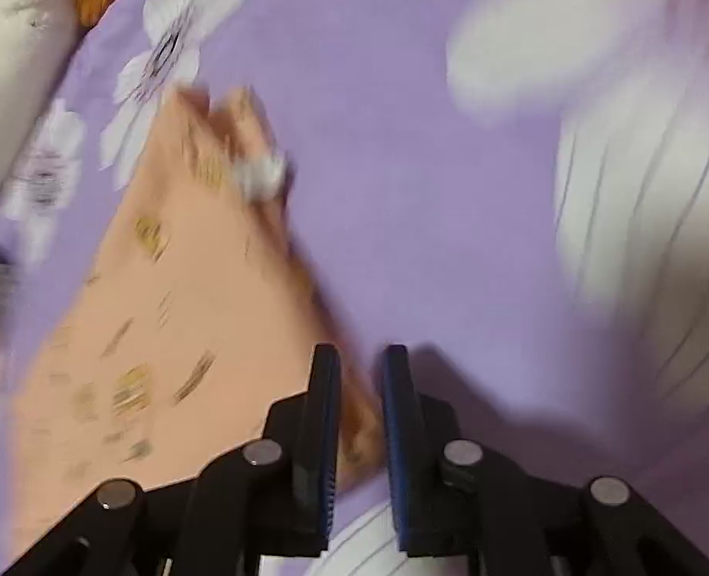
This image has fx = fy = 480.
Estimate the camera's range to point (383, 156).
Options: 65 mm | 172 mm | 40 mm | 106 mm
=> 172 mm
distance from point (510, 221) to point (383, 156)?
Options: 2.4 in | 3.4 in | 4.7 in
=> 2.4 in
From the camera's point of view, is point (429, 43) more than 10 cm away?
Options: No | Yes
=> Yes
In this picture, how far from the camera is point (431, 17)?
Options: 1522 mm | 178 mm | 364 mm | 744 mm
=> 178 mm
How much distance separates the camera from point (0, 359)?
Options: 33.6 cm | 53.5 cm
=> 53.5 cm
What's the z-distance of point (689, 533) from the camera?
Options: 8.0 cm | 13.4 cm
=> 8.0 cm
